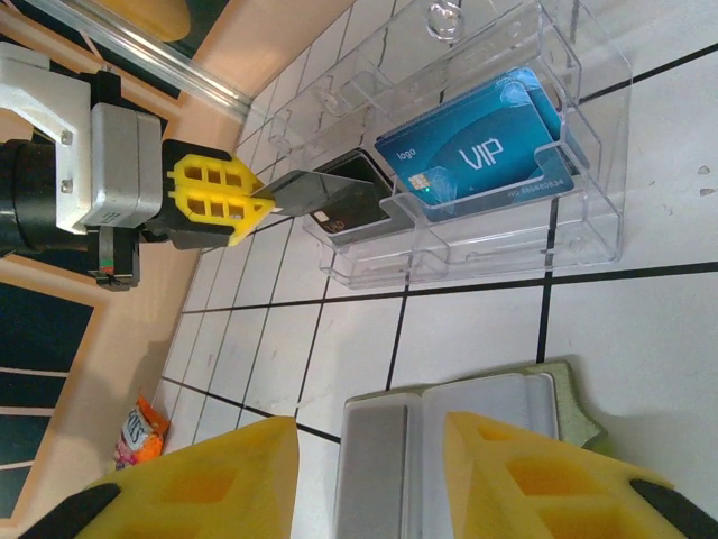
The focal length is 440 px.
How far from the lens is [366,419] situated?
26.3cm

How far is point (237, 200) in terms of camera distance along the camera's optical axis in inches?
10.21

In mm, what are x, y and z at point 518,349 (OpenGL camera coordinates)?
(77, -36, -212)

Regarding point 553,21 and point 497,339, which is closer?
point 497,339

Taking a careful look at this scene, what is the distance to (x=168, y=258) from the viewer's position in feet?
2.505

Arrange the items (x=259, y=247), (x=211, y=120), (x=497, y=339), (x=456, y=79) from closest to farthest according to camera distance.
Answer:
1. (x=497, y=339)
2. (x=456, y=79)
3. (x=259, y=247)
4. (x=211, y=120)

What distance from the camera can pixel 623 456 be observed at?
163mm

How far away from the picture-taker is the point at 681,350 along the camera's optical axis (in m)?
0.160

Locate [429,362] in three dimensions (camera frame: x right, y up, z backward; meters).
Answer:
(0.041, -0.051, -0.255)

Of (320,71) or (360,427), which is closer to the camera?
(360,427)

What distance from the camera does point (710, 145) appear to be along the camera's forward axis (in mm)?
176

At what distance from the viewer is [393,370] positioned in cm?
27.7

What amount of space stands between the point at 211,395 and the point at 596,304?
418 millimetres

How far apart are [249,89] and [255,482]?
0.863m

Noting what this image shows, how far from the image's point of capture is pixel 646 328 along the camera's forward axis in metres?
0.172

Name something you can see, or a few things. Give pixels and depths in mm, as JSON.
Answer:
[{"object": "thin dark grey card", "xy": [320, 190], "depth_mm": 275}]

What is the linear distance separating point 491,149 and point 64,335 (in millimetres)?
704

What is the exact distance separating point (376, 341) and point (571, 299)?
0.440 feet
